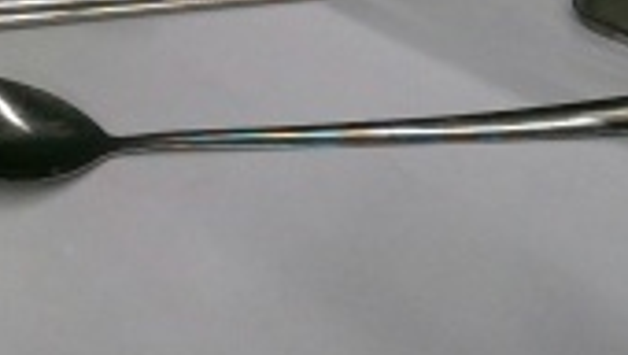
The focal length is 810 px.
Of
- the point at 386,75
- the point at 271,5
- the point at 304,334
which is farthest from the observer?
the point at 271,5

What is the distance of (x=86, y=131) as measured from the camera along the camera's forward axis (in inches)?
7.61

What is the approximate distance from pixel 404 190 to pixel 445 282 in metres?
0.025

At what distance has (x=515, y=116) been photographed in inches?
7.51

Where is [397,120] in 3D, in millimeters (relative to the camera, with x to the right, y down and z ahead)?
(19, -14, 195)

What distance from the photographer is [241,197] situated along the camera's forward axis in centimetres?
18.2

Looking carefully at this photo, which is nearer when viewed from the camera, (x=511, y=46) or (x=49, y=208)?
(x=49, y=208)

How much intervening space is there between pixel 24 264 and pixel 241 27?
9.1 centimetres

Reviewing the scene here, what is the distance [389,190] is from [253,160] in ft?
0.107

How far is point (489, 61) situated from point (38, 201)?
116 mm

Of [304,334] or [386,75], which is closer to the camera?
[304,334]

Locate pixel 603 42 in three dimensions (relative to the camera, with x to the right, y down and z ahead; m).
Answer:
(0.070, -0.033, 0.207)

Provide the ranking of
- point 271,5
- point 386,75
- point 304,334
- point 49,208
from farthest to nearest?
point 271,5 → point 386,75 → point 49,208 → point 304,334

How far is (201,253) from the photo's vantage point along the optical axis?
17.2 cm

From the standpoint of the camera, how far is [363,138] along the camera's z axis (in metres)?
0.191

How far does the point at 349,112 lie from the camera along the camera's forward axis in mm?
198

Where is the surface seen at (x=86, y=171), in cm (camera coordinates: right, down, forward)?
(-5.5, -0.1, 19.1)

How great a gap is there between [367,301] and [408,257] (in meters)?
0.014

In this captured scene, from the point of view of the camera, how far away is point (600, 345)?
0.501 feet

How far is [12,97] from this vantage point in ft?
0.623

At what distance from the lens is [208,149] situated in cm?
19.3

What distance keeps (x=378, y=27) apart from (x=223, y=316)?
0.096 meters

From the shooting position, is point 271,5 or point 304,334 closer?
point 304,334
